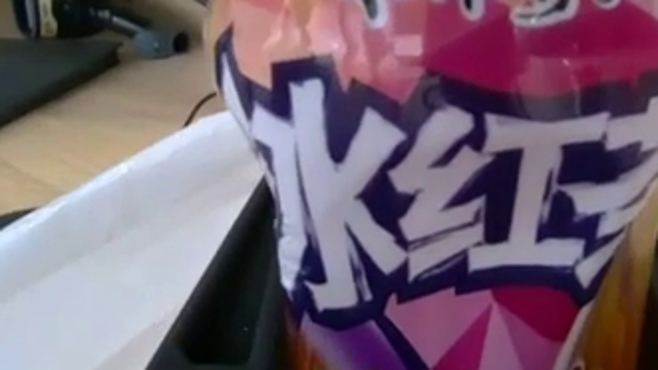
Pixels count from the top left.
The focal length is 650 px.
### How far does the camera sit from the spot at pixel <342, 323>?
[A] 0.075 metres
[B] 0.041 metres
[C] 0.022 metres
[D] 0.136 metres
A

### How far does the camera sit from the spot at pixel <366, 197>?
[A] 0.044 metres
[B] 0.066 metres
B

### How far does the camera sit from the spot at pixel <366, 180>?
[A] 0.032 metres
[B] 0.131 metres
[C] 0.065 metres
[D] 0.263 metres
C

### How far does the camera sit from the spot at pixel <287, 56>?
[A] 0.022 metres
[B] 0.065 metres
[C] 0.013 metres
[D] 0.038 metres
B

